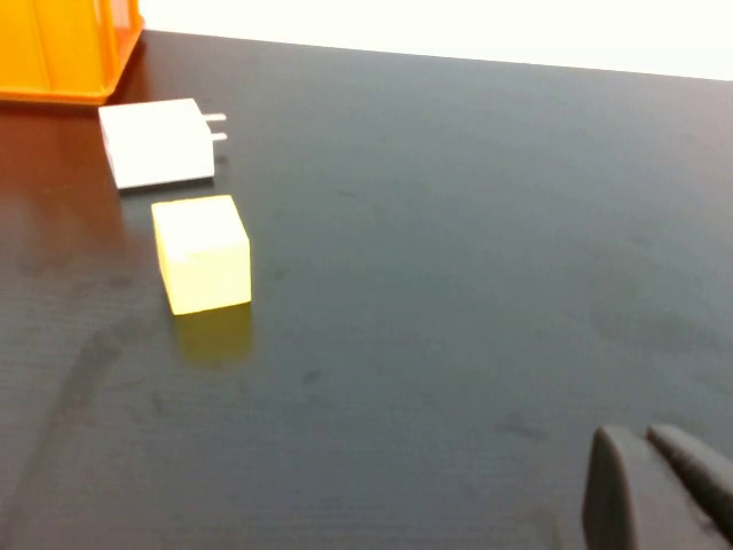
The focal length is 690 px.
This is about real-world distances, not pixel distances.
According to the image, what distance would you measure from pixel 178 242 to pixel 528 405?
0.16 m

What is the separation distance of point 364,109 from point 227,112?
0.09 m

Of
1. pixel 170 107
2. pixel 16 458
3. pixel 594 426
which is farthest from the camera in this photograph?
pixel 170 107

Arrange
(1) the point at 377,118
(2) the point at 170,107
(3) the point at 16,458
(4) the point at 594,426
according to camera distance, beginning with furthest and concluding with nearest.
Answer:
(1) the point at 377,118
(2) the point at 170,107
(4) the point at 594,426
(3) the point at 16,458

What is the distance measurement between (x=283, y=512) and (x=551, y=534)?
0.314 feet

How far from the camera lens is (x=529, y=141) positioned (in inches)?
18.47

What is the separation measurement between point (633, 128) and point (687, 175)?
62 millimetres

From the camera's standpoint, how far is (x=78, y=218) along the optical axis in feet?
1.18

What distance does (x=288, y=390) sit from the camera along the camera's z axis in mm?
287

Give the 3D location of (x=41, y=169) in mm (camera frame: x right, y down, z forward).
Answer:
(-178, -67, 388)

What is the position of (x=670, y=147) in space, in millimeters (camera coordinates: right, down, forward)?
(210, -98, 482)

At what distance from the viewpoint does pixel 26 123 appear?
423 millimetres

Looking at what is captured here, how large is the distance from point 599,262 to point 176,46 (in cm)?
34.9

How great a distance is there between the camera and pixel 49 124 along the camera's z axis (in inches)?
16.70

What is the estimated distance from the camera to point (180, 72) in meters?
0.49

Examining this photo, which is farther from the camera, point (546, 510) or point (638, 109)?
point (638, 109)

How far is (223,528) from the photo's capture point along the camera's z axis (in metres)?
0.24

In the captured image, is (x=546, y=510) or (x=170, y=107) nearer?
(x=546, y=510)

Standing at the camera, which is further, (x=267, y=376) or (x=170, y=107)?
(x=170, y=107)

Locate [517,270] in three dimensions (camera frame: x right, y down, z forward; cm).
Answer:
(8.0, -1.0, 36.2)

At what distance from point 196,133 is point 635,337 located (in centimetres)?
24.9

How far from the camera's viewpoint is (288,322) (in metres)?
0.32

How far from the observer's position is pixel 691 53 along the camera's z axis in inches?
23.10
